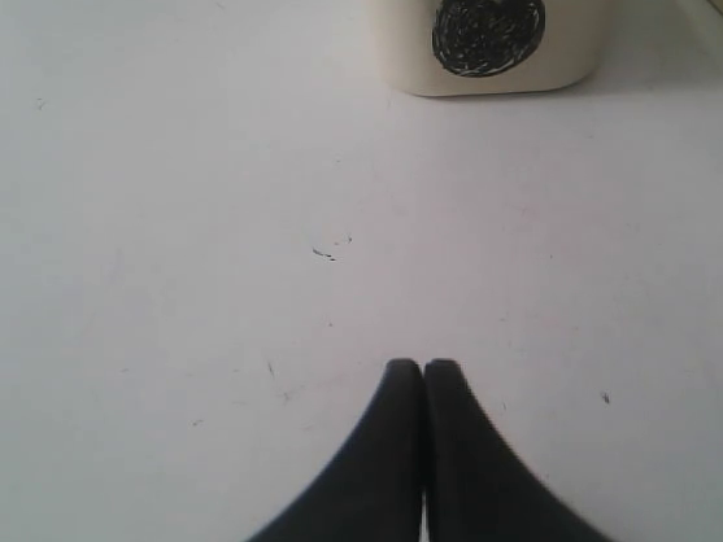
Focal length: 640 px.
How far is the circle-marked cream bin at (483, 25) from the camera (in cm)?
40.4
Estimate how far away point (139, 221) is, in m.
0.348
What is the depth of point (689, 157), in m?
0.371
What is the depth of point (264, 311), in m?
0.297
